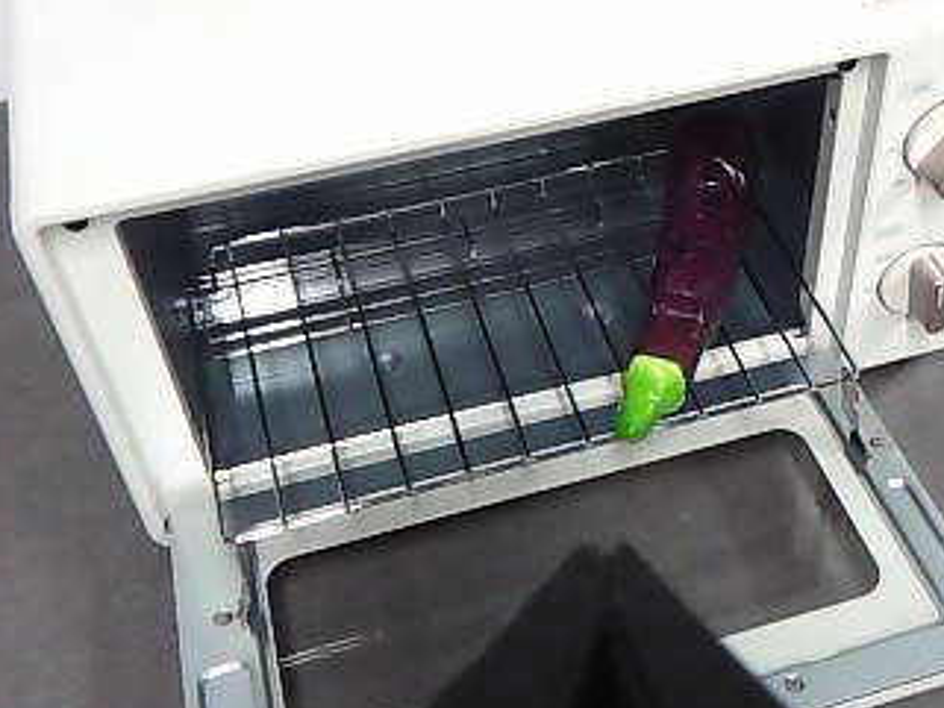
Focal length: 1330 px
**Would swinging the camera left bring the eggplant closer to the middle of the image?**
no

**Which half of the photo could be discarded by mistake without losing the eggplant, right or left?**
left

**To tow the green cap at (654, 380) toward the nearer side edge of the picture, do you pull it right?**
yes

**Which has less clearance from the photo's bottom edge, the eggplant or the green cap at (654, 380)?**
the green cap

